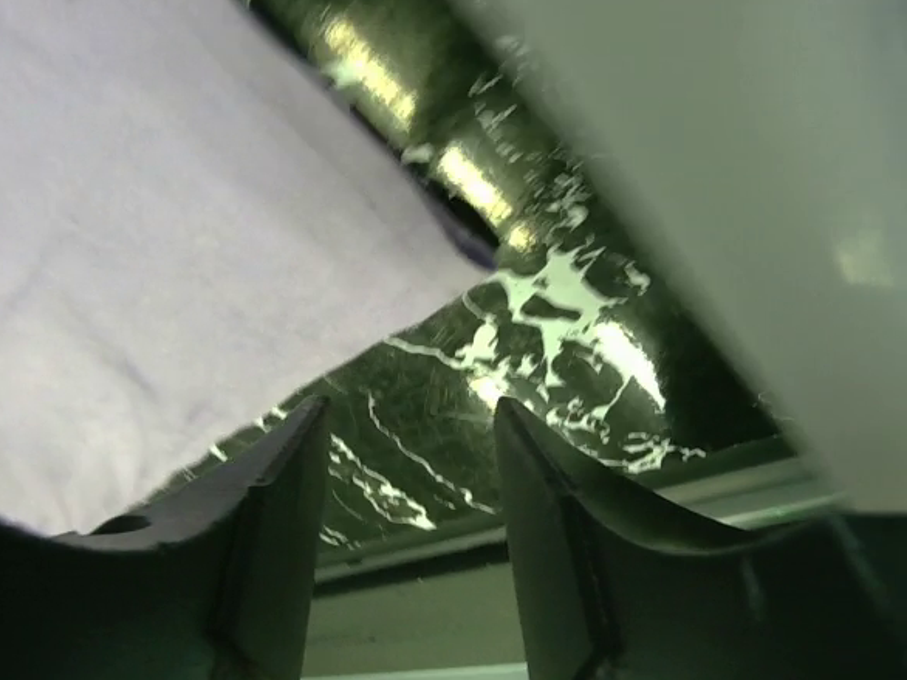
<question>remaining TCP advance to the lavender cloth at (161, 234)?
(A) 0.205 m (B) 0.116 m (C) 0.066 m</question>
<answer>C</answer>
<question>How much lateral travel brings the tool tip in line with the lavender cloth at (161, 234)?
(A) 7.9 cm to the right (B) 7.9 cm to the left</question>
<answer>B</answer>
